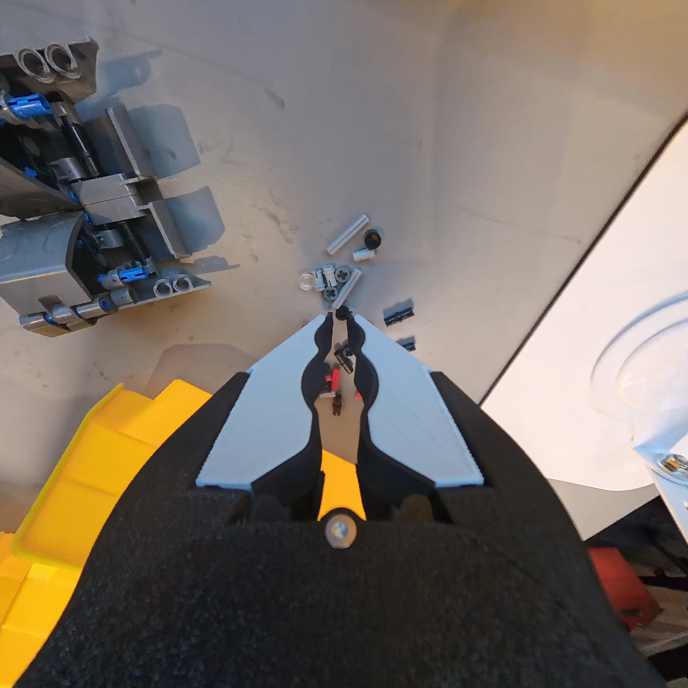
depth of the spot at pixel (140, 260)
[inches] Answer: 5.1 inches.
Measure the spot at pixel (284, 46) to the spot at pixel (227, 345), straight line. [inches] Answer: 5.3 inches.
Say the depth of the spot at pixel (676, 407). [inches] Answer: 6.8 inches.
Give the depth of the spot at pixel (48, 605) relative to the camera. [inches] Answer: 8.1 inches.
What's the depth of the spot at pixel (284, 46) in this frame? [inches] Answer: 4.1 inches.
